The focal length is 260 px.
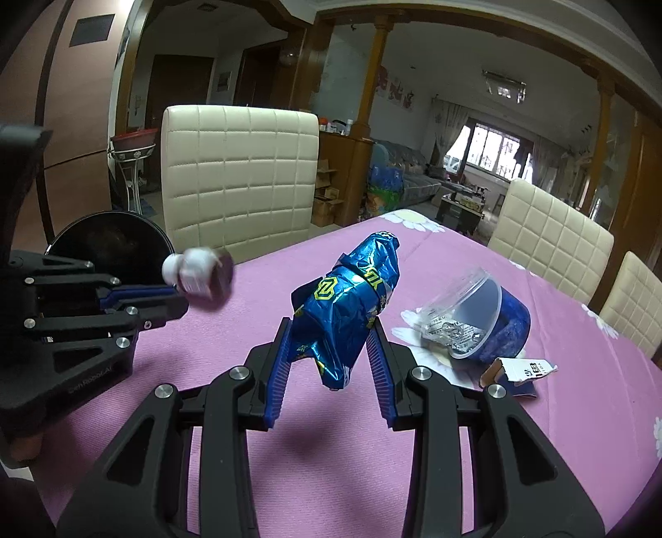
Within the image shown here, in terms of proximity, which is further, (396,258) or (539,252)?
(539,252)

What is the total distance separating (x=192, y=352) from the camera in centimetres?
17.6

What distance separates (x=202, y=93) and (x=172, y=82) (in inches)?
22.63

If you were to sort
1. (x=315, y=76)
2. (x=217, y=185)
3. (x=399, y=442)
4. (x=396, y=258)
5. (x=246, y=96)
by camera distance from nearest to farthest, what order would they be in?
(x=396, y=258) → (x=399, y=442) → (x=217, y=185) → (x=315, y=76) → (x=246, y=96)

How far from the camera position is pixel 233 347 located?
0.192 metres

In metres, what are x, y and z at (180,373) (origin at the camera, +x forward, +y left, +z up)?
(0.156, 0.113, -0.081)

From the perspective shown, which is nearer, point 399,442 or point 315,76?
point 399,442

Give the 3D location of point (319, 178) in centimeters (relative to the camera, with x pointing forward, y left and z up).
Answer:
(227.6, 10.2, 80.9)

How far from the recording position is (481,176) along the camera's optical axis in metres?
4.595

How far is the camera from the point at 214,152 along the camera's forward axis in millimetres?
442

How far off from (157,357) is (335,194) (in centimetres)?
235.3

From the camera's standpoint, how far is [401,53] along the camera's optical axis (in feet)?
9.301

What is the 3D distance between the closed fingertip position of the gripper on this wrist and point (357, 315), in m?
0.033

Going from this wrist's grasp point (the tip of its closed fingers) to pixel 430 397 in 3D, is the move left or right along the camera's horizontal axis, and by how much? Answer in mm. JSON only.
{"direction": "right", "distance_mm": 28}

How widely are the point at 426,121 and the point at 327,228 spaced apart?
4285mm

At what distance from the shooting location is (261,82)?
9.144 feet

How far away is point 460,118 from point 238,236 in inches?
227.92

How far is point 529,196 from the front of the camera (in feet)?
1.724

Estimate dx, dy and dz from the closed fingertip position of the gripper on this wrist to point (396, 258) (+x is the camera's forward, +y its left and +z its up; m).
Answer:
(-0.009, -0.030, 0.040)

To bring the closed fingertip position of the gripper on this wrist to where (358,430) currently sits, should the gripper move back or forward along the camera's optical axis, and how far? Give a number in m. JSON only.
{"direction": "forward", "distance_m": 0.020}

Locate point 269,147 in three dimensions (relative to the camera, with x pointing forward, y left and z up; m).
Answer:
(0.531, 0.139, 0.270)

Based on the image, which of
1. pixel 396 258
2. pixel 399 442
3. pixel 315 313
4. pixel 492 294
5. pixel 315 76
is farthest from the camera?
pixel 315 76

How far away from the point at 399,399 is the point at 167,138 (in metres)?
0.513

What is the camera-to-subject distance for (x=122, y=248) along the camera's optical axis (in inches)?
11.72

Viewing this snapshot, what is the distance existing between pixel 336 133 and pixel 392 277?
2433 millimetres

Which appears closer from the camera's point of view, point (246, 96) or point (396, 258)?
point (396, 258)

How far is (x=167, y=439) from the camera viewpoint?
4.5 cm
